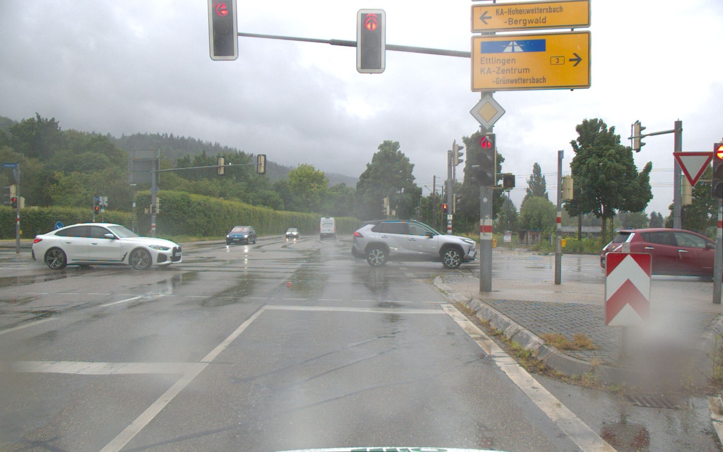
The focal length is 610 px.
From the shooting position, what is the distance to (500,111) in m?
13.8

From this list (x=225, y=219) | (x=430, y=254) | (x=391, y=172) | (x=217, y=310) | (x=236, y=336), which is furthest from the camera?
(x=225, y=219)

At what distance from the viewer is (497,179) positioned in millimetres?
51935

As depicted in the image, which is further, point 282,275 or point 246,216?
point 246,216

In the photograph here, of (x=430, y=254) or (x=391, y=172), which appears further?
(x=391, y=172)

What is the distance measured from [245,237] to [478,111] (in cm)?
3808

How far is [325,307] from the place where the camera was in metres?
11.2

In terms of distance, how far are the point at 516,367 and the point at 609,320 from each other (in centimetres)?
110

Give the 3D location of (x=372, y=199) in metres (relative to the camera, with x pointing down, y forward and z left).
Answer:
(-2.10, 59.37, -0.47)

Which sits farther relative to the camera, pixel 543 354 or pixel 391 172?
pixel 391 172

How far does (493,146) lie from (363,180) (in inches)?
866

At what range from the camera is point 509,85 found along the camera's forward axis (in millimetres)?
13642

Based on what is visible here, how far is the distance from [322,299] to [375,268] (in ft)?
31.4

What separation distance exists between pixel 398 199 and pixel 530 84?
44552mm

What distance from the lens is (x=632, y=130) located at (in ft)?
96.8

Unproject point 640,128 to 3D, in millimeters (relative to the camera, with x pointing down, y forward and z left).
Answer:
(-4339, 29394, -13216)

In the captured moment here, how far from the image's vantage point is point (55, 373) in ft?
20.4

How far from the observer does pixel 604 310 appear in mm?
6561

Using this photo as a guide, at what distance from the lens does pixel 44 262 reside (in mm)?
19759

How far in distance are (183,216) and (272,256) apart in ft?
93.4

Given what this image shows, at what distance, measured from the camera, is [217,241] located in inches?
2232

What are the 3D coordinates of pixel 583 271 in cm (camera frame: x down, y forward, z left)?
(52, 666, -237)

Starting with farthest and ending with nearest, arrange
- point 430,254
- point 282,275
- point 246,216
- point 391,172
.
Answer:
point 246,216, point 391,172, point 430,254, point 282,275
